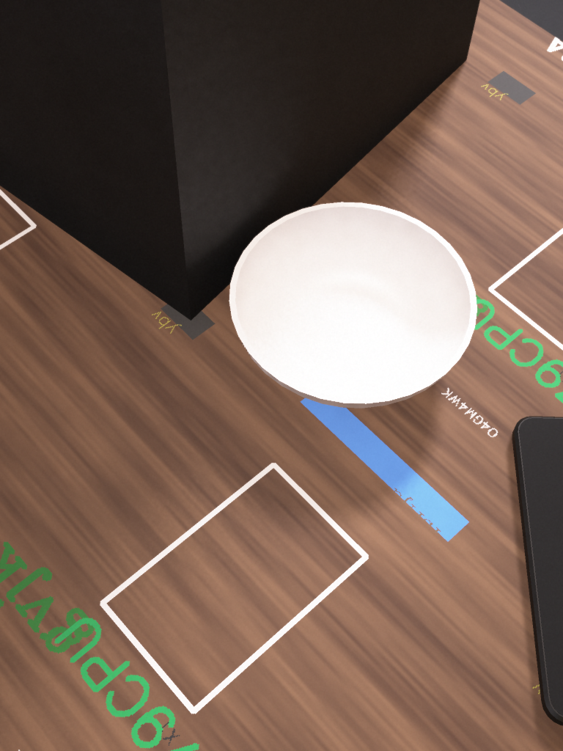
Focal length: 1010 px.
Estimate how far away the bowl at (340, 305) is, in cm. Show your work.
Physical span ≈ 12.0 cm
Opposite edges: (230, 305), (476, 305)
Span in pixels = 476 − 230 = 246 px
Depth = focal length × physical span ÷ span in pixels = 1010 × 12.0 ÷ 246 = 49.3 cm
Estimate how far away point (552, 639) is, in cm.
43.3
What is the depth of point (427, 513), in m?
0.47
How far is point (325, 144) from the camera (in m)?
0.54
